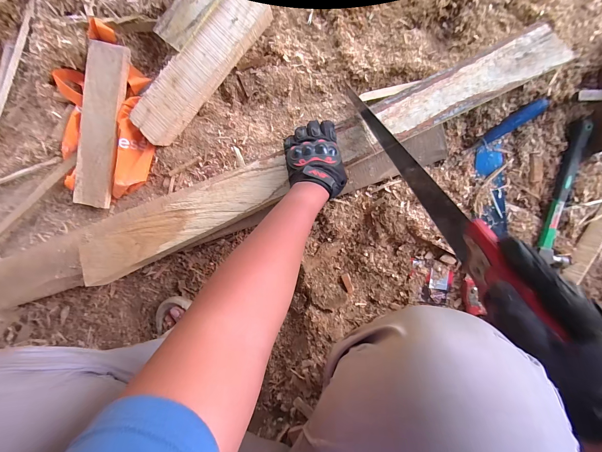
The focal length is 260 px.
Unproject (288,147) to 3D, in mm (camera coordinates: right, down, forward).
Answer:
(-22, -141, 463)

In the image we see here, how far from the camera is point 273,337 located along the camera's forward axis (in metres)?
0.27

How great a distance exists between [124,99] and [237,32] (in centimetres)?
29.9

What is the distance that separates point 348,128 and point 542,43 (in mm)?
345

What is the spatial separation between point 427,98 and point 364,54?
0.17m

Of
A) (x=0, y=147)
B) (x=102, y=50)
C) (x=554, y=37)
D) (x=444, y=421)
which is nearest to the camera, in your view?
(x=444, y=421)

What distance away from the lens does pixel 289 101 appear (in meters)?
0.57

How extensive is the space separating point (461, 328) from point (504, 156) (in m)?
0.44

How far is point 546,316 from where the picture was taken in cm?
24.2

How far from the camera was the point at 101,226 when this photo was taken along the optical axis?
1.856 ft

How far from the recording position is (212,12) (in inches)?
20.82

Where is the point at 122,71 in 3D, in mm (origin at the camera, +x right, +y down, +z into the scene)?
(-397, -343, 574)

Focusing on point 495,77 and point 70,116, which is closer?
point 495,77

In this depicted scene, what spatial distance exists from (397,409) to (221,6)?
709mm

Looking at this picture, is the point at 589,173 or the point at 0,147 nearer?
the point at 589,173

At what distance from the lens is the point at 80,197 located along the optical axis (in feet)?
2.04

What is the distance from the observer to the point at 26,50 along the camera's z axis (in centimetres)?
59.6

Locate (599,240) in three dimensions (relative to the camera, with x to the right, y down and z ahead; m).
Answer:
(0.570, 0.028, 0.494)

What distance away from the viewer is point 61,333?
68.4 cm

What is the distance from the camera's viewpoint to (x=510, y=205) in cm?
50.1

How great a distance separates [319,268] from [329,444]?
365 mm

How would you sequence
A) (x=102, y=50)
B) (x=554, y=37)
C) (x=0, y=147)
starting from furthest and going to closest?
1. (x=0, y=147)
2. (x=102, y=50)
3. (x=554, y=37)

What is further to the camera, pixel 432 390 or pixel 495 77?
pixel 495 77
